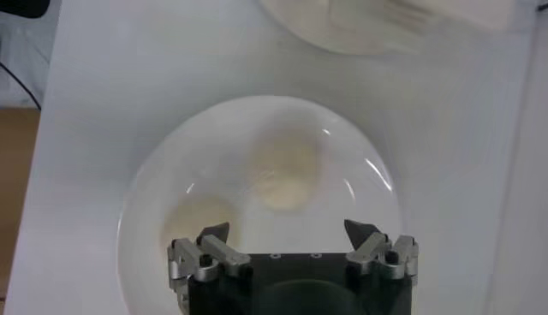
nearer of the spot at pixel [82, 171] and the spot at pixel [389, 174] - The spot at pixel [82, 171]
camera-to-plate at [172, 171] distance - 29.0 centimeters
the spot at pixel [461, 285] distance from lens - 39.8 centimeters
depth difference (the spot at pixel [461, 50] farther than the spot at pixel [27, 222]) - 11.2 centimeters
